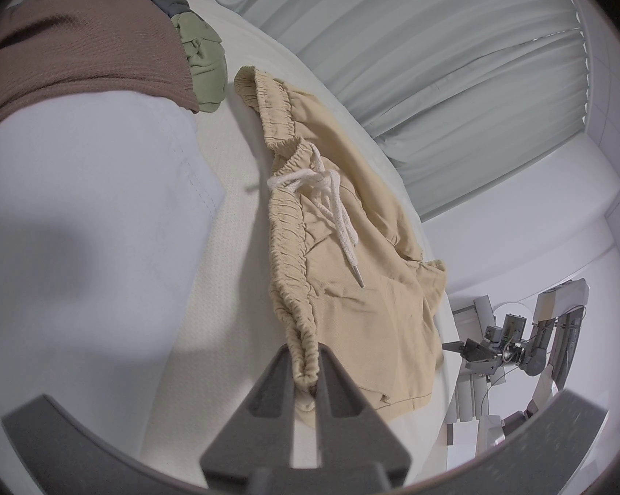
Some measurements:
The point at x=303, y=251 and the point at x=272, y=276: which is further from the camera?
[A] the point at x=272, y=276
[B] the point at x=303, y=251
B
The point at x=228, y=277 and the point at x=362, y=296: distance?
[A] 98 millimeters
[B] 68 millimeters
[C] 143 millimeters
A
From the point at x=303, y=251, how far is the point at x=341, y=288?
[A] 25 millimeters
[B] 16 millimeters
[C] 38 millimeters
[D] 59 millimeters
C
